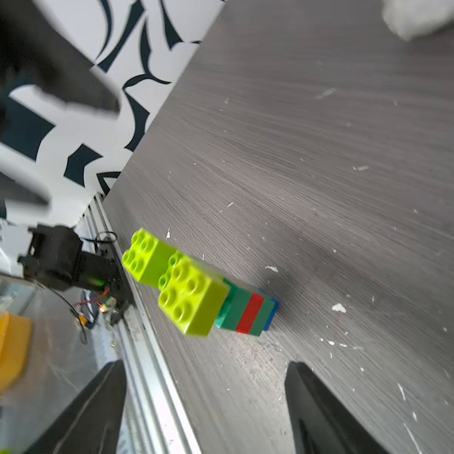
Query: If the image is rotated 180 degrees, which side of the lime-green lego brick @ <146, 257> does the matte grey wood grain @ <441, 238> end up on: left or right? Answer in JSON.
Result: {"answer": "left"}
Query: If the arm picks up objects in order from the right of the image to the left, which does it grab first, the matte grey wood grain @ <441, 238> or the lime-green lego brick @ <146, 257>? Answer in JSON.
Result: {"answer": "the matte grey wood grain"}
